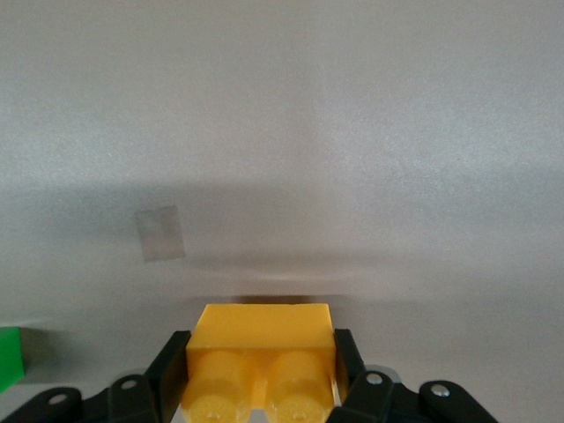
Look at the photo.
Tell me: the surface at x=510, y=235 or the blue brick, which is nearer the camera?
I'd need a view that shows the blue brick, and this one doesn't.
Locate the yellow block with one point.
x=262, y=352
